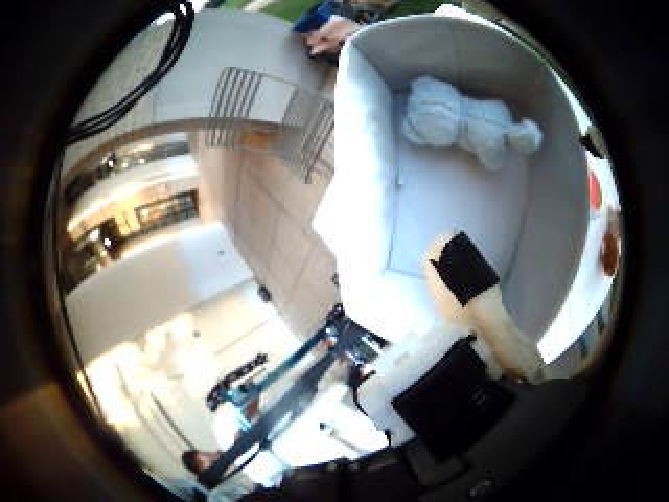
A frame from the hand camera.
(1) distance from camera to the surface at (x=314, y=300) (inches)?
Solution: Roughly 79.8 in.
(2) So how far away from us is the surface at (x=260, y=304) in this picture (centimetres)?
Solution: Somewhere near 298.1 cm.
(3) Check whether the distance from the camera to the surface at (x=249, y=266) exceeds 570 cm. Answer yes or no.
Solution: No.
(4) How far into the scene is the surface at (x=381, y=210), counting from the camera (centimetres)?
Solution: Around 21.6 cm.
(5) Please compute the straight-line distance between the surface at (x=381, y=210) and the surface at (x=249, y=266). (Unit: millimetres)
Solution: Just about 3558 mm.
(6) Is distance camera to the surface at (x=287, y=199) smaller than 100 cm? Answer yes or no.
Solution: No.
